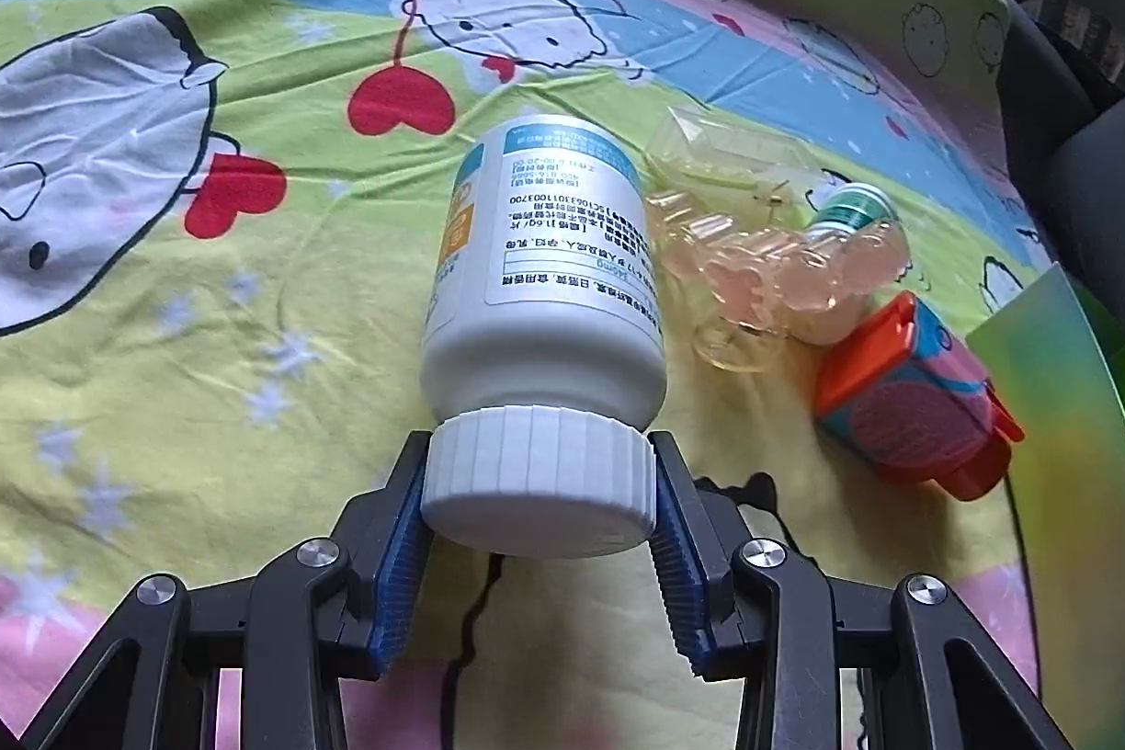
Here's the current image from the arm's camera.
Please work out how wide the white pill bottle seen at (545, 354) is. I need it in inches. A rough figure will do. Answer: 2 inches
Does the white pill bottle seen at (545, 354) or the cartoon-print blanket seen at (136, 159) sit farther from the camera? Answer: The cartoon-print blanket
